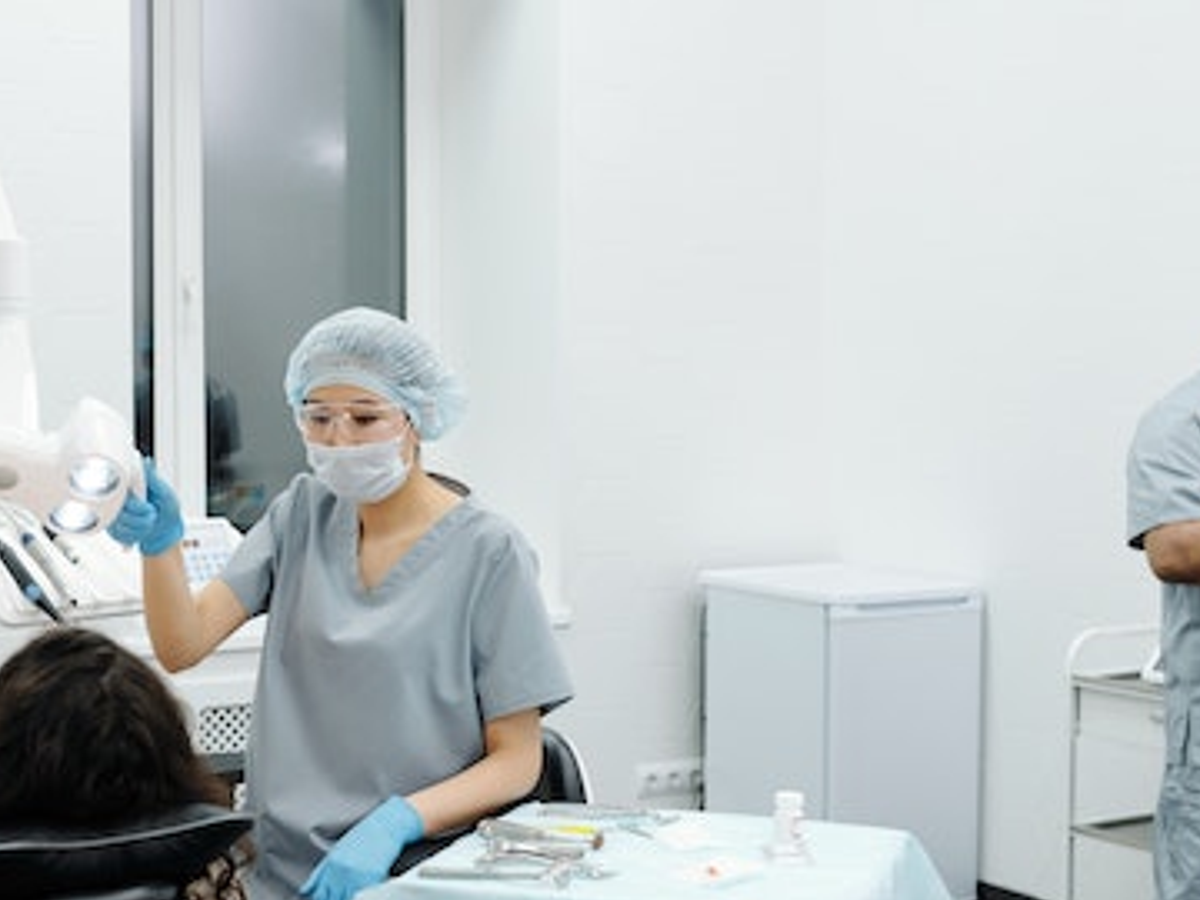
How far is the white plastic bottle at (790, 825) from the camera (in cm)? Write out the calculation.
Endpoints: (787, 790), (787, 861)
Physical size ≈ 7.7 cm
Size in the image = 861 - 790 = 71 px
Focal length ≈ 2200 px
Depth = focal length × physical size / size in the image = 2200 × 7.7 / 71 = 238.6 cm
